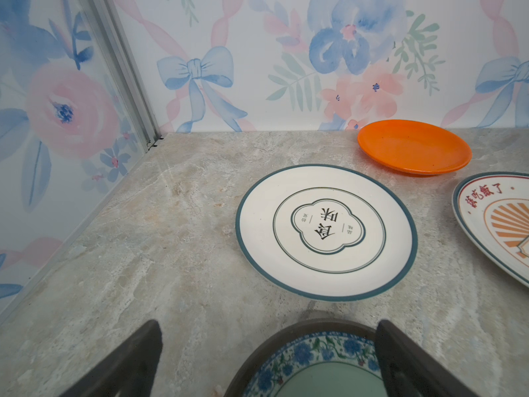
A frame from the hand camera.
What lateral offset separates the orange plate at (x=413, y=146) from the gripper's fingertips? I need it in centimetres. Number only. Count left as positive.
-22.5

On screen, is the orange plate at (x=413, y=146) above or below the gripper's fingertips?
above

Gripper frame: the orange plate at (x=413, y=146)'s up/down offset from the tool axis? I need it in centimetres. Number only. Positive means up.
0.3

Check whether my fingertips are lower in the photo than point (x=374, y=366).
nope

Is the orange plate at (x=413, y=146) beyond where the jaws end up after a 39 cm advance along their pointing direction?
nope

